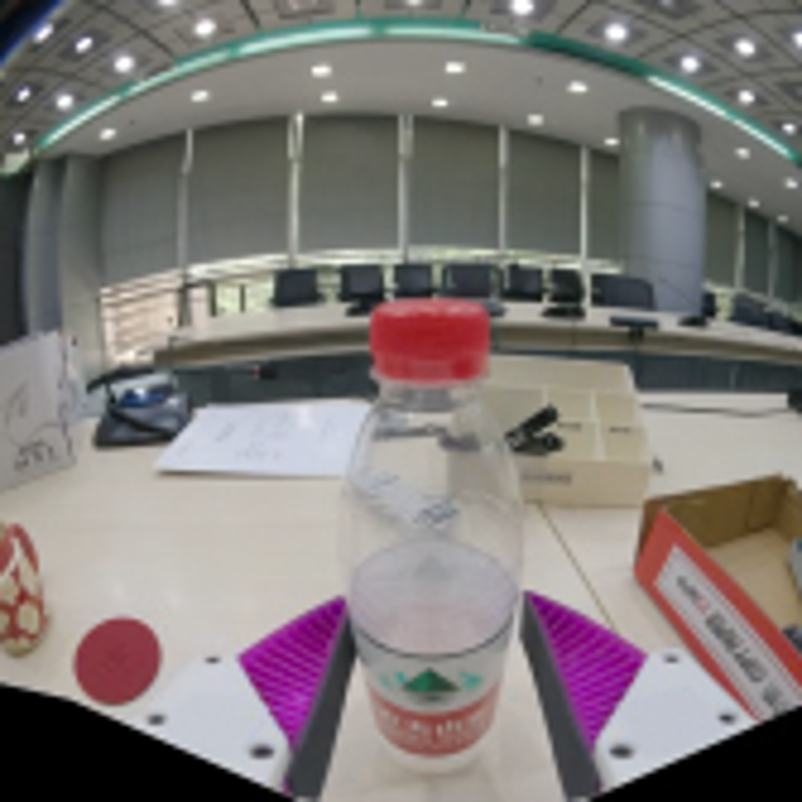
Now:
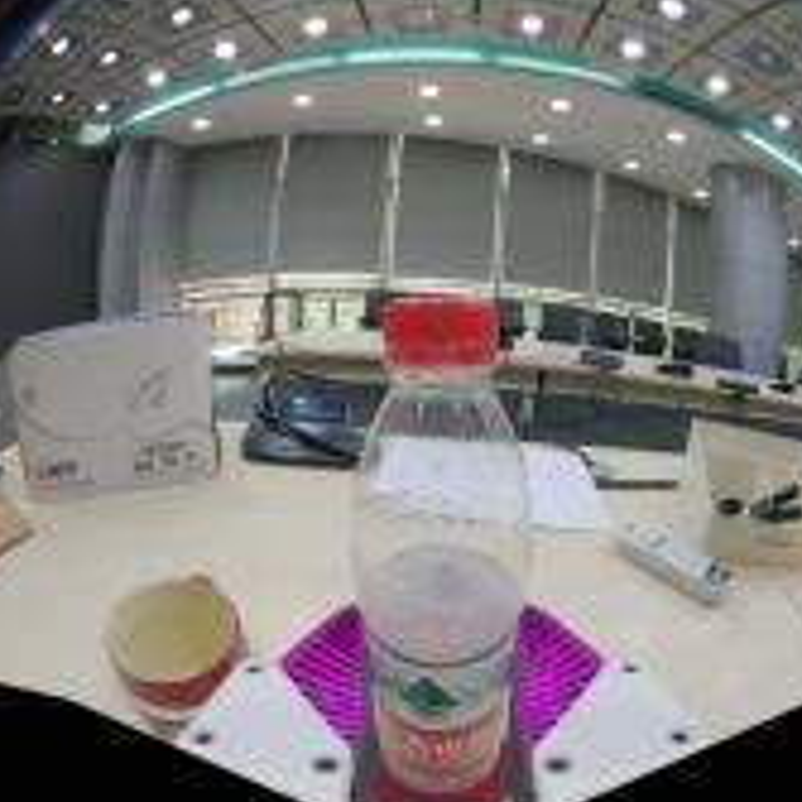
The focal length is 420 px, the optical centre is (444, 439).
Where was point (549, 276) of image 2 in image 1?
[458, 235]
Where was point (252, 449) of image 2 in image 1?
[100, 438]
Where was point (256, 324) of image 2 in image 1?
[171, 318]
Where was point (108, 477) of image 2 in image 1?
[2, 478]
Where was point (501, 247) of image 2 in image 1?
[407, 212]
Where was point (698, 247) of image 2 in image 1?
[613, 194]
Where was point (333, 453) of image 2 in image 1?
[153, 431]
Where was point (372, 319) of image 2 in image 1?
[282, 300]
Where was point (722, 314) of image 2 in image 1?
[635, 256]
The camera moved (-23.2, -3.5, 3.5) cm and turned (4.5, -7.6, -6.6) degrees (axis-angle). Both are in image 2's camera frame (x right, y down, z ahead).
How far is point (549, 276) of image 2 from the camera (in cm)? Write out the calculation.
In image 1: (458, 235)
Lens distortion: too large to triangulate
Estimated depth ≈ 490.7 cm
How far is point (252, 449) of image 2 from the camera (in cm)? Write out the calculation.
In image 1: (100, 438)
Lens distortion: too large to triangulate
Estimated depth ≈ 57.2 cm
